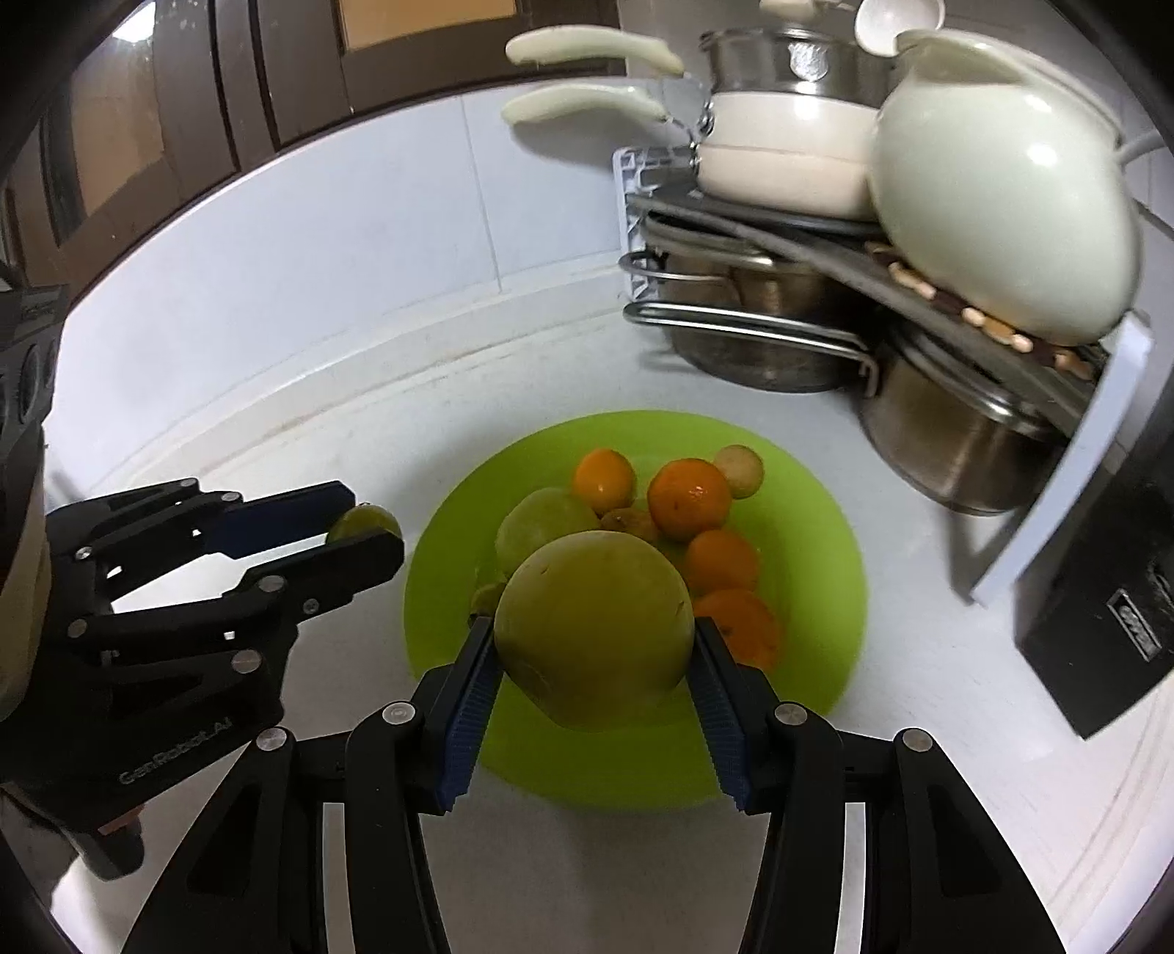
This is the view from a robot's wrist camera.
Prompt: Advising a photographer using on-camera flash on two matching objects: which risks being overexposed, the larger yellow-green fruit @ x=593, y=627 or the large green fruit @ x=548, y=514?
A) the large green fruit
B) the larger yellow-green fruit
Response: B) the larger yellow-green fruit

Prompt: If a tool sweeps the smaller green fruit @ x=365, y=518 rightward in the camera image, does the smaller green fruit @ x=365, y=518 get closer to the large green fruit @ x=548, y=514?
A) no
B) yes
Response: B) yes

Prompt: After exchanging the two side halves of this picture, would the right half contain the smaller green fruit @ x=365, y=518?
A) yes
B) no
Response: A) yes

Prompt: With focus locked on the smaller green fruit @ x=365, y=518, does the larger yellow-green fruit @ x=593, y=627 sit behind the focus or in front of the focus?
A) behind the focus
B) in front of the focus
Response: B) in front of the focus

